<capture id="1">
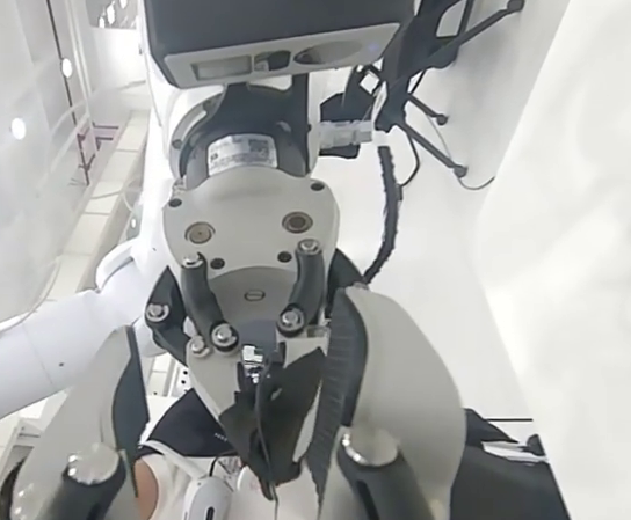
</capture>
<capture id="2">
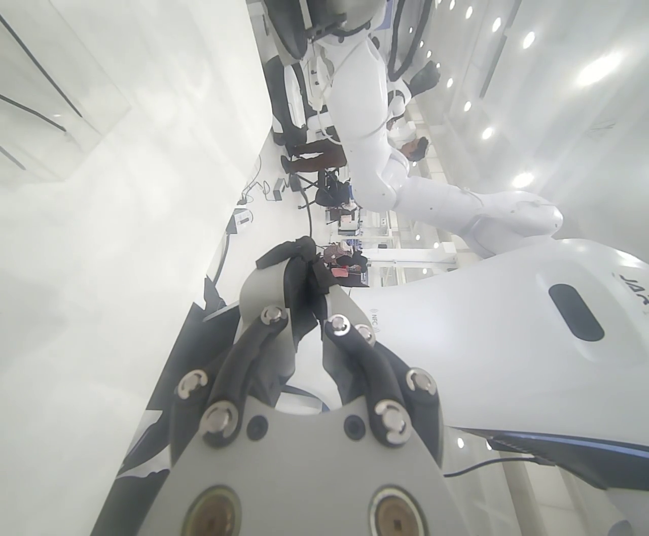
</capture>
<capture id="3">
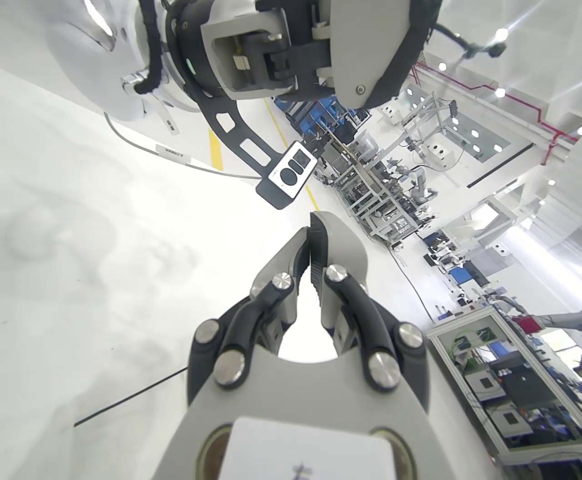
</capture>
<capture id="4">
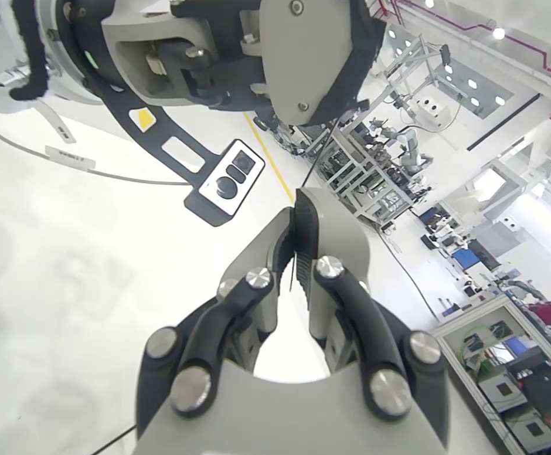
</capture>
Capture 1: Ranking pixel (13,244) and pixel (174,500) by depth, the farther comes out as pixel (13,244).
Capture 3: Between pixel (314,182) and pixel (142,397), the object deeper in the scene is pixel (314,182).
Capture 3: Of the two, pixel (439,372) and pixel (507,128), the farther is pixel (507,128).
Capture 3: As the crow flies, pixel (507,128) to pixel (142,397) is 7686 mm.
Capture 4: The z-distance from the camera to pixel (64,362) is 245 mm.
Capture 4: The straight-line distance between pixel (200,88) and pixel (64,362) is 261 mm.
